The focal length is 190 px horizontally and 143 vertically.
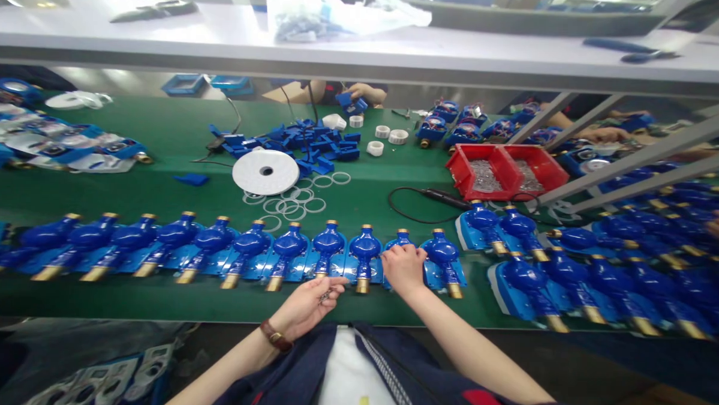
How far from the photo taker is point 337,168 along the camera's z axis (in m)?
0.755

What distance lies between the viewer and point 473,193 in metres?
0.624

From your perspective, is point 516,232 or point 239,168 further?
point 239,168

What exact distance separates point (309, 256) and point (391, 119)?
0.979m

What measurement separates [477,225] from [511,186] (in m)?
0.252

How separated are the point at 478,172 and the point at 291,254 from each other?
2.327 feet

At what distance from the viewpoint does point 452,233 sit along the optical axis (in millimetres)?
585

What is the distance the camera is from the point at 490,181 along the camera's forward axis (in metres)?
0.659

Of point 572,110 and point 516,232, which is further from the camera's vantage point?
point 572,110

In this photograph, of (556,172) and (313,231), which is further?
(556,172)

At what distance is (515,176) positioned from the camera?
23.69 inches

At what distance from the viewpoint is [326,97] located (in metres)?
1.015

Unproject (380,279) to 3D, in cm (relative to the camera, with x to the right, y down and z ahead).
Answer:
(4.9, 23.5, 44.0)

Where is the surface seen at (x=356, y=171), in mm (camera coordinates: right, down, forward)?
(-10, -158, 733)

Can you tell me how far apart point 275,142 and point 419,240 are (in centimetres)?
69.8

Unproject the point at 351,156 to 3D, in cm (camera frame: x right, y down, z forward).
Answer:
(-3.1, -24.5, 75.7)

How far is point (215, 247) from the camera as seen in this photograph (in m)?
0.455

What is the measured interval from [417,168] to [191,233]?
75.5 cm

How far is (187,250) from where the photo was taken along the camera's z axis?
1.537 ft

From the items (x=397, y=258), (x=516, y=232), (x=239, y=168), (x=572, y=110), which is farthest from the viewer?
(x=572, y=110)

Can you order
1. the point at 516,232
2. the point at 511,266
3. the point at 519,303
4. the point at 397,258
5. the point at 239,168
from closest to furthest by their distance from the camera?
the point at 397,258, the point at 519,303, the point at 511,266, the point at 516,232, the point at 239,168

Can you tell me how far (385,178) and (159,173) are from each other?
77.8 centimetres

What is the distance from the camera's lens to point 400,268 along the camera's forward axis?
0.353m
